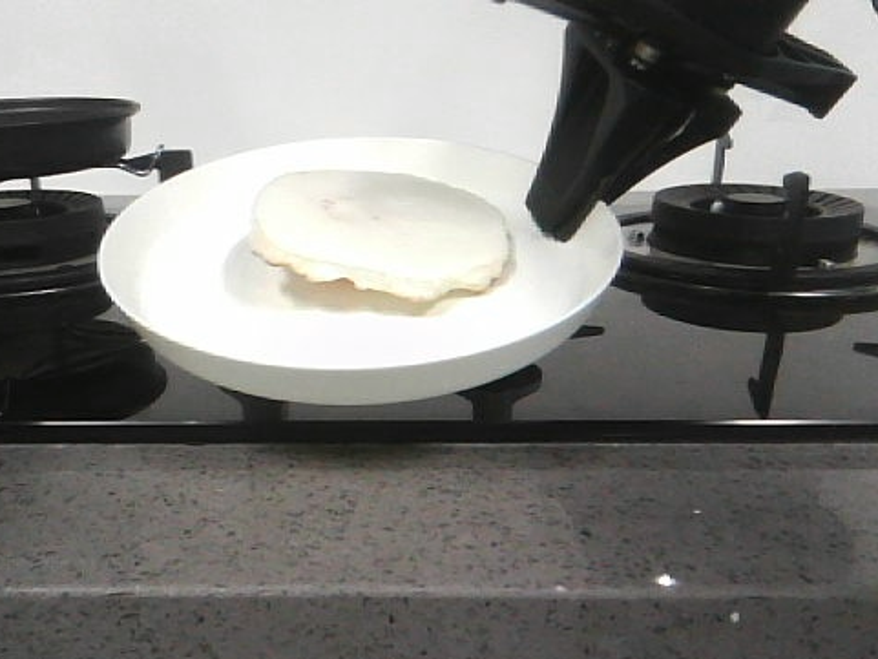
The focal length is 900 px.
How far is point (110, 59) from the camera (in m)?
0.752
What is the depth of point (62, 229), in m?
0.493
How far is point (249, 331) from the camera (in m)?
0.303
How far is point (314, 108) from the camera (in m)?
0.763
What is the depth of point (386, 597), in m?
0.232
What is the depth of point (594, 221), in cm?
33.1
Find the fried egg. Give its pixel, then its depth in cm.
(417, 225), 53.6 cm
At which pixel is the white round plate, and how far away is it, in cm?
(360, 271), 29.7 cm
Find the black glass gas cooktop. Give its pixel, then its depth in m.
(758, 307), 0.443 m
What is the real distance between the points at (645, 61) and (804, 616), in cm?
17.8
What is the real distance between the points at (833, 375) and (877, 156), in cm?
19.5
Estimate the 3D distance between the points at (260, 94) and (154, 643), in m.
0.624
